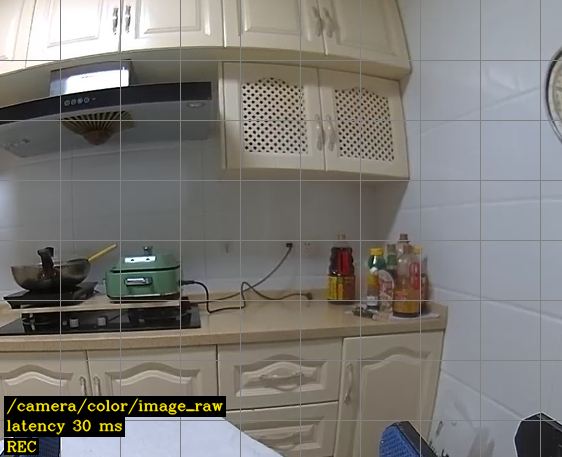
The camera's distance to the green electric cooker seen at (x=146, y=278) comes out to 1.33 metres.
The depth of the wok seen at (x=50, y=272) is 1.29 metres.
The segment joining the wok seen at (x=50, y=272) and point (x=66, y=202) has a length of 0.53 metres.
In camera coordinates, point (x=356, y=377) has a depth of 1.34 metres.
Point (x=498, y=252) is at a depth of 1.15 metres.
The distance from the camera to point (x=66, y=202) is 1.70 metres.
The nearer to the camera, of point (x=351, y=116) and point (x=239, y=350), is point (x=239, y=350).
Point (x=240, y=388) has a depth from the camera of 1.26 metres.
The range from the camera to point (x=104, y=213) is 1.74 metres.
